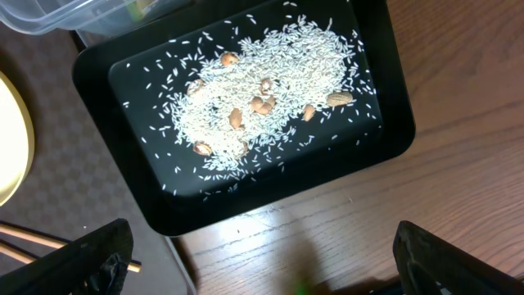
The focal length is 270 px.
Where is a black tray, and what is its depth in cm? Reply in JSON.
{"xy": [110, 85], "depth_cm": 26.2}
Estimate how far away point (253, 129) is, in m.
0.278
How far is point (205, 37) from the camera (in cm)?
25.8
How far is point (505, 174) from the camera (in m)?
0.310
